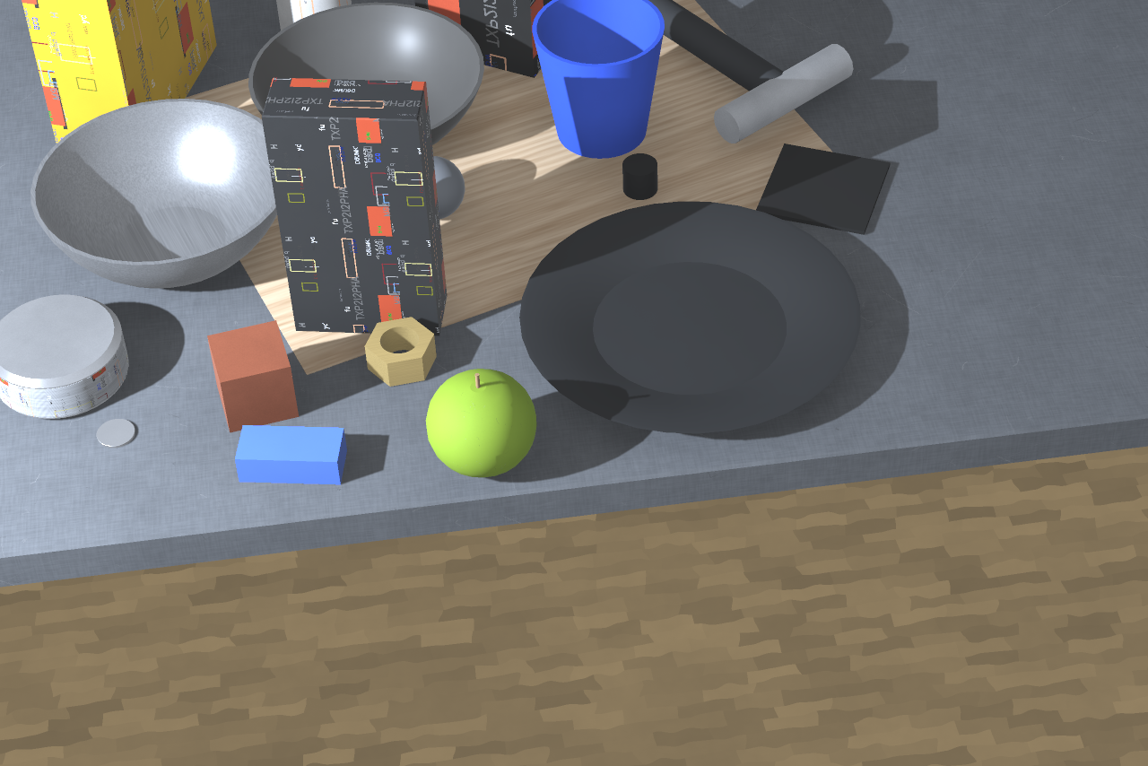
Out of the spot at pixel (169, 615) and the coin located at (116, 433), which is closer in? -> Going with the coin located at (116, 433).
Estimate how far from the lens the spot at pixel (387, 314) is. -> Approximately 5.0 feet.
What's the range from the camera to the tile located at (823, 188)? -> Roughly 5.3 feet.
